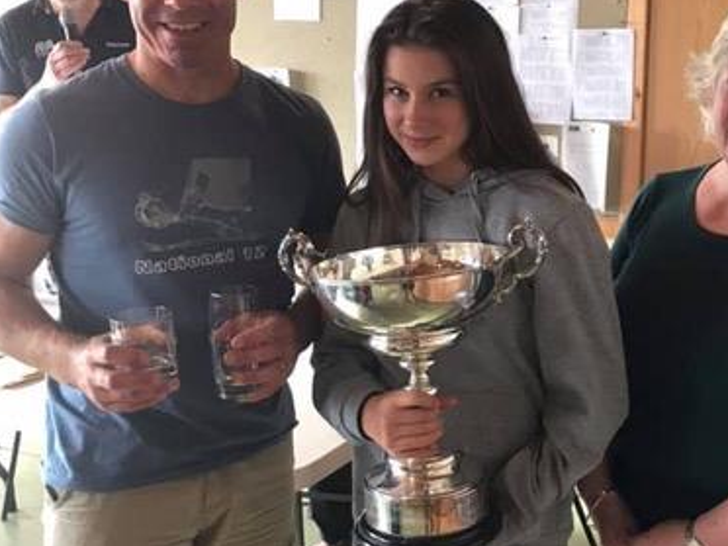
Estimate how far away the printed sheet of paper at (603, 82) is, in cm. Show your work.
Edges: (604, 28), (602, 123)
Actual span ≈ 32.1 cm
Apparent span = √((604 - 602)² + (123 - 28)²) = 95 px
Focal length ≈ 980 px
Distance = focal length × actual span / apparent span = 980 × 32.1 / 95 = 331.1 cm
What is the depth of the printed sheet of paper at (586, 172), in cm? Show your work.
Edges: (600, 123), (595, 211)
Actual span ≈ 30.4 cm
Apparent span = √((600 - 595)² + (211 - 123)²) = 88 px
Distance = focal length × actual span / apparent span = 980 × 30.4 / 88 = 338.5 cm
